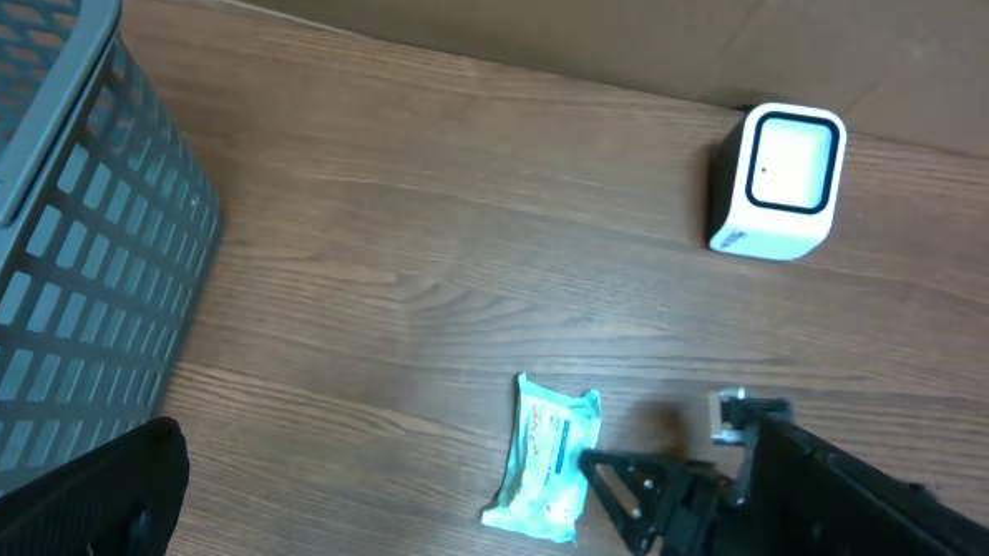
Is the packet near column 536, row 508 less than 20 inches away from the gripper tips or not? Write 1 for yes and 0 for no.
1
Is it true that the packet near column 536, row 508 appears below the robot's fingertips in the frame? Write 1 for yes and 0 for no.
1
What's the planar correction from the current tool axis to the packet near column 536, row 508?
right: 2.4 inches / down: 11.6 inches
